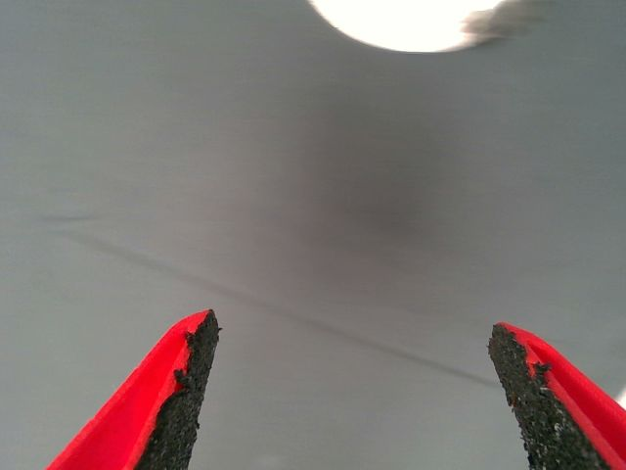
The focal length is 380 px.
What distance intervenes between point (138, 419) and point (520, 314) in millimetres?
258

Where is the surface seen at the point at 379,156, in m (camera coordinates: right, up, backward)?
(0.035, 0.048, -0.223)

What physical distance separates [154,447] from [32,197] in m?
0.226

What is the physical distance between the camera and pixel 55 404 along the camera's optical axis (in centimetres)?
27.4

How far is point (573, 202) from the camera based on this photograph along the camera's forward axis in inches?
9.17

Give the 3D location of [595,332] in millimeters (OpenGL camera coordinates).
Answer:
(194, -66, -264)

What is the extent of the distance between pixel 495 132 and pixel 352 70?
0.296 ft

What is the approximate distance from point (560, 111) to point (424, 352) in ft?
0.568

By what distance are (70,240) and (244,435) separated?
7.28 inches

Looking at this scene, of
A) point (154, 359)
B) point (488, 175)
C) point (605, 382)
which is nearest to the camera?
point (154, 359)

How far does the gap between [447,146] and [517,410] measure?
6.67 inches

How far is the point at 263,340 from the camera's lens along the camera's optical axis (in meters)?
0.260

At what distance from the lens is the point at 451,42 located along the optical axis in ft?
0.669

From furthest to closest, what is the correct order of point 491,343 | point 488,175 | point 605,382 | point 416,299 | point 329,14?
point 605,382, point 416,299, point 488,175, point 329,14, point 491,343

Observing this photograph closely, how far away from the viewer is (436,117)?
0.216 meters

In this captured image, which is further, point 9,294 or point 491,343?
point 9,294

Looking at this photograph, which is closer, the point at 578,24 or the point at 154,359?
the point at 154,359

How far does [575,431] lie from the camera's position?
0.065m

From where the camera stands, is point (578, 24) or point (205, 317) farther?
point (578, 24)

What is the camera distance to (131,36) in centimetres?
20.0

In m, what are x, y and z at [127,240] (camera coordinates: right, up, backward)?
(-0.119, -0.001, -0.235)

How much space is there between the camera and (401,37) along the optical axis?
0.199 m

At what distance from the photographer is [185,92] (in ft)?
0.687
